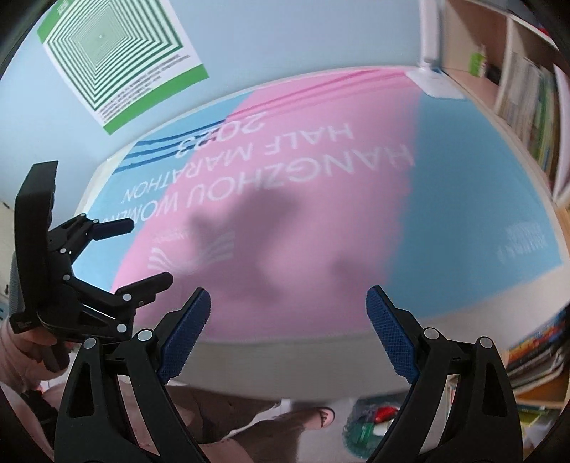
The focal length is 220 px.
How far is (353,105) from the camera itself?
0.36m

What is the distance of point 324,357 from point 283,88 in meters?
0.56

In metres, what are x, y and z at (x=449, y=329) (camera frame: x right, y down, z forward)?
(0.167, 0.101, 0.161)

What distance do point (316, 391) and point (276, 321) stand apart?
0.09 m

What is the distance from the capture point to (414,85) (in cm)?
35.5

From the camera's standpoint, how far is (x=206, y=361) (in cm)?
21.5

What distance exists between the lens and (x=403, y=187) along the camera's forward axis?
0.25m

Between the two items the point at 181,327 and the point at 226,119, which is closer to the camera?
the point at 181,327

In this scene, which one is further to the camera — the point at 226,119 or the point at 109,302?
the point at 226,119

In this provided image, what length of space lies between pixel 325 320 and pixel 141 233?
361 mm

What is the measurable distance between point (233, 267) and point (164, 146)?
0.44 m

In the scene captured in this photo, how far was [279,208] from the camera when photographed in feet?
0.94

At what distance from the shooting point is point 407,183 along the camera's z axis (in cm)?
25.2

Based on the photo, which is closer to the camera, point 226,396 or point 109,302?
point 109,302

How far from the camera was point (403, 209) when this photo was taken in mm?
237

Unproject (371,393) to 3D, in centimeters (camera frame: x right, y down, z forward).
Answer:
(8.2, 16.0, 15.8)

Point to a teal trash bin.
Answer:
(359, 431)

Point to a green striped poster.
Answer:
[117, 53]

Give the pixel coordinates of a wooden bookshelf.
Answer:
(503,72)

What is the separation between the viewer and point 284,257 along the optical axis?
0.25 meters
